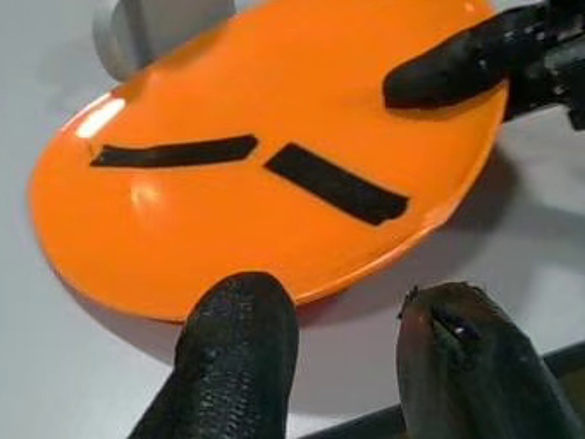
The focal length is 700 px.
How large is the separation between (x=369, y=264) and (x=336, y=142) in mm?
97

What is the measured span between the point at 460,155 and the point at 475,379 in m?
0.210

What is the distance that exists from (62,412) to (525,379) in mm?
215

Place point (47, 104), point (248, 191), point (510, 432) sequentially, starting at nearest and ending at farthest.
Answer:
point (510, 432) < point (248, 191) < point (47, 104)

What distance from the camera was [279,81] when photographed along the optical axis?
373 millimetres

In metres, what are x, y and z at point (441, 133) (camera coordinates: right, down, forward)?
(0.061, -0.035, 0.289)

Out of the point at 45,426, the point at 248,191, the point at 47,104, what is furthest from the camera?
the point at 47,104

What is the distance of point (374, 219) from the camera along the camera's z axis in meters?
0.278

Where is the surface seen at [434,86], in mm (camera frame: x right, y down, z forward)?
(58, -54, 289)

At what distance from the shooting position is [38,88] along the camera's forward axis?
1.472 ft

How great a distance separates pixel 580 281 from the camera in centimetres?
27.3

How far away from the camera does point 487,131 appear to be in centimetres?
26.2

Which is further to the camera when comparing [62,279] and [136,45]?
[136,45]

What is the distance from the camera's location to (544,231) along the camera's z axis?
0.973 feet

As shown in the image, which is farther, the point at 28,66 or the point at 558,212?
the point at 28,66

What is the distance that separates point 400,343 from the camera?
97mm

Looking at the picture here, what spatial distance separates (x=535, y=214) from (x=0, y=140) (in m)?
0.294

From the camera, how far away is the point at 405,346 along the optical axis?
92 mm

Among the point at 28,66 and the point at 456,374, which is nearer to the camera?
the point at 456,374

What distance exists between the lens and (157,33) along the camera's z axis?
40.1cm

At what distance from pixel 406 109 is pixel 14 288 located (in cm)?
18.8

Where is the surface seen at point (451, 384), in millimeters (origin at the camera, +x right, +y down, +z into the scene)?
(17, 17, 72)

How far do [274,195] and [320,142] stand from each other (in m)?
0.037
